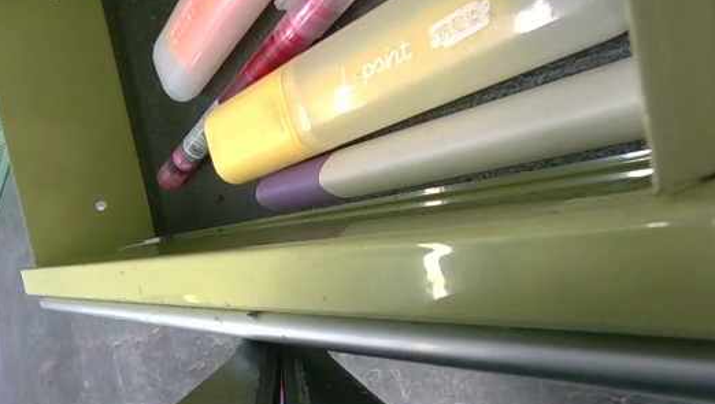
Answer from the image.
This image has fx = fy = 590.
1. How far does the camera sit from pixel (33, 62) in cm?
~23.1 centimeters
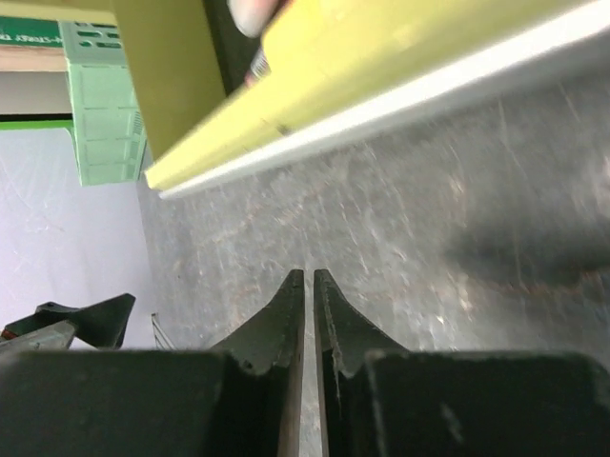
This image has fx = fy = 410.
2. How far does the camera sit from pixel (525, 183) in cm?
~11.3 centimeters
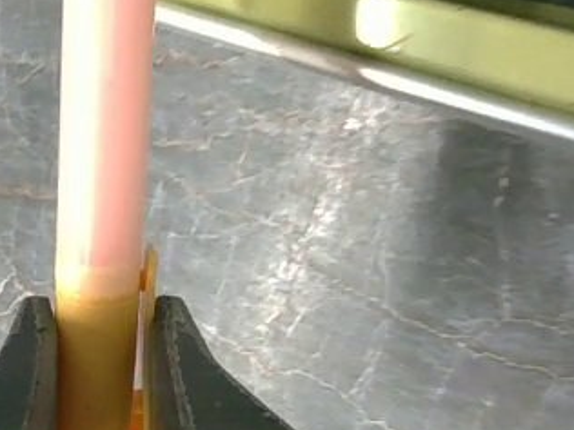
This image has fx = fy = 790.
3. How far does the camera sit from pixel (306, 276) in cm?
~23.2 centimeters
